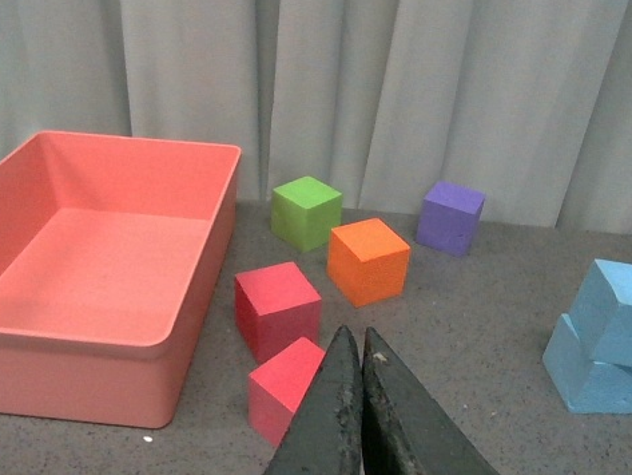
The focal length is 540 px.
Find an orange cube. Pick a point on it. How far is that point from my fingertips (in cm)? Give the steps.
Where the fingertips would meet: pixel (354, 345), depth ≈ 10.2 cm
Orange cube: pixel (368, 254), depth ≈ 52.4 cm
Forward = object depth - fingertip depth = 52.4 - 10.2 = 42.2 cm
Right of the fingertips ≈ 5.6 cm
Down from the fingertips ≈ -1.2 cm
Straight-line distance = √(forward² + right² + down²) = √(42.2² + 5.6² + (-1.2)²) = 42.6 cm
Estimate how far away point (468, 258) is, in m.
0.641
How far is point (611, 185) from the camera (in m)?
0.681
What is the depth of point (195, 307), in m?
0.448
